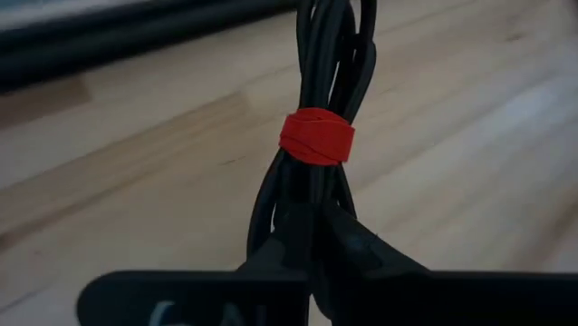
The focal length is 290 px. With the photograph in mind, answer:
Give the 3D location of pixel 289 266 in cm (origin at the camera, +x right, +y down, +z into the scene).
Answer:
(0.0, 2.1, 6.1)

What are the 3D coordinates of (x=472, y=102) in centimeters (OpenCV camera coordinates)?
(14.6, -4.8, 23.1)

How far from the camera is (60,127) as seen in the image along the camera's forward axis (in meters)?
0.138

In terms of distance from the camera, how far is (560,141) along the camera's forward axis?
0.859 feet

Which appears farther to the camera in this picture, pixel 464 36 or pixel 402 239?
pixel 464 36

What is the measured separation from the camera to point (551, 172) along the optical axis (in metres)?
0.252

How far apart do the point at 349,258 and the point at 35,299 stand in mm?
142

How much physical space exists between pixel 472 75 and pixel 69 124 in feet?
0.906

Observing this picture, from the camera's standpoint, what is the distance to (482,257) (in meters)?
0.213

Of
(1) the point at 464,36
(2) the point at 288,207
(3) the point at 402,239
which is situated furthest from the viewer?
(1) the point at 464,36

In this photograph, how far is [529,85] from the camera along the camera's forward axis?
258 mm

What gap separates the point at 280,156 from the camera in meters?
0.108

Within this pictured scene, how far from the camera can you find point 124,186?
14.3cm

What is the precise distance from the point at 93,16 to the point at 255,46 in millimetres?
82

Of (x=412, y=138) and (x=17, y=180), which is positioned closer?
(x=17, y=180)

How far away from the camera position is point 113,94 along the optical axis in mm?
148

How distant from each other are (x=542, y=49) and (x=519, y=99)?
0.067 m
